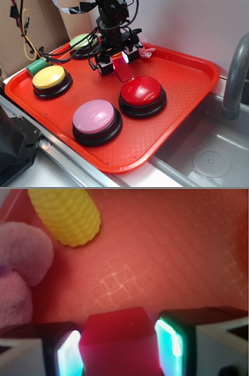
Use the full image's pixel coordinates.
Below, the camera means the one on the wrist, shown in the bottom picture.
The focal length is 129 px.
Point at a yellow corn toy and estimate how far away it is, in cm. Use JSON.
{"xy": [66, 214], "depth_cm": 5.8}
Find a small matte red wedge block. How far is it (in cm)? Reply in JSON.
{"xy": [116, 345], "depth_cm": 4.5}
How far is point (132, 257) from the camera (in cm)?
7.8
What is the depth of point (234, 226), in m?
0.079
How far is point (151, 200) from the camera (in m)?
0.085
